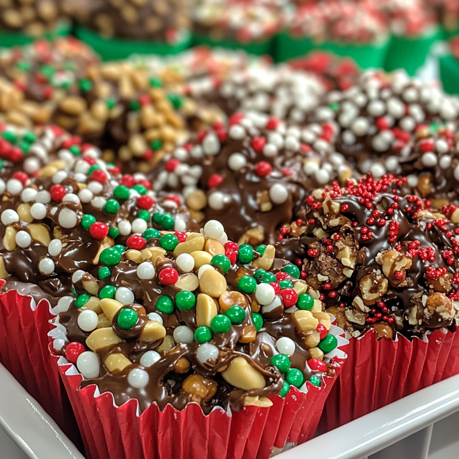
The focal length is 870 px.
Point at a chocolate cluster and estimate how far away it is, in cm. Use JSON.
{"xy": [196, 323], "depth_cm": 21.1}
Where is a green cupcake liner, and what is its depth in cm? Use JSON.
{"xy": [127, 45], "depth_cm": 58.9}
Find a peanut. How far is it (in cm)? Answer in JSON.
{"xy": [243, 375], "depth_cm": 20.4}
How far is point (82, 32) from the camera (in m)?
0.61
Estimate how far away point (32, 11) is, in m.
0.58
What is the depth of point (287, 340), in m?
0.21
